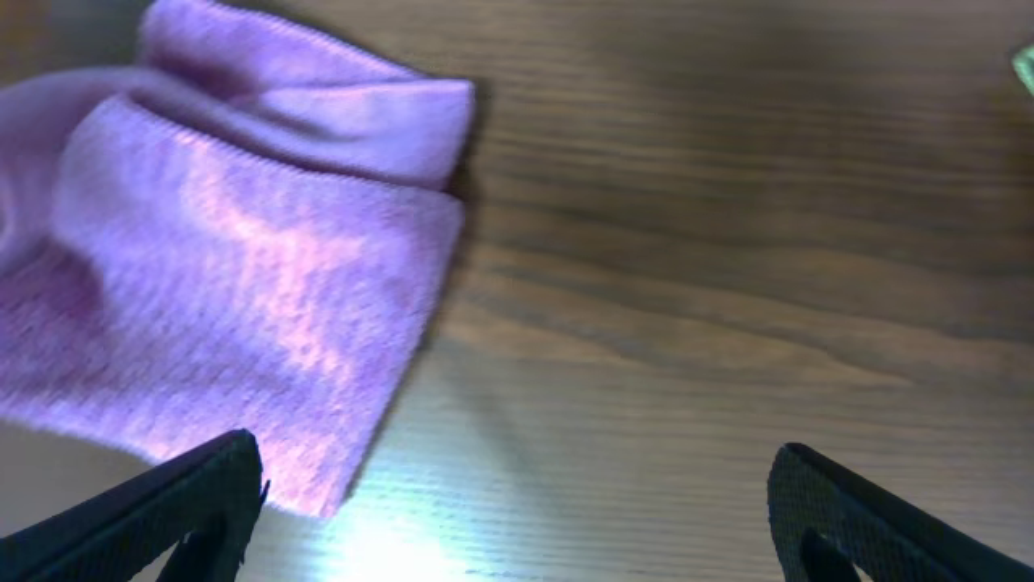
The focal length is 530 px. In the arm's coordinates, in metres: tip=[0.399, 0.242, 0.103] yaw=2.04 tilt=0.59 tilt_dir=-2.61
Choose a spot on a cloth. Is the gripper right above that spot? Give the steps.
Cloth: at (231, 220)
Where the gripper would land: (525, 424)
Error right in the image ~ -0.099 m
Error up in the image ~ 0.069 m
Image right, in the arm's axes = (cos(yaw), sin(yaw)) = (cos(2.04), sin(2.04)) = (-0.452, 0.892)
Image up, in the arm's axes = (-sin(yaw), cos(yaw)) = (-0.892, -0.452)
Move = error right * image right + error up * image up = -0.099 * (-0.452, 0.892) + 0.069 * (-0.892, -0.452) = (-0.017, -0.119) m
New position = tip + move = (0.399, 0.242) + (-0.017, -0.119) = (0.382, 0.123) m
Distance to move = sqrt((-0.017)**2 + (-0.119)**2) = 0.120 m
Lined up (within 0.02 m)? 0.120 >= 0.02, so no
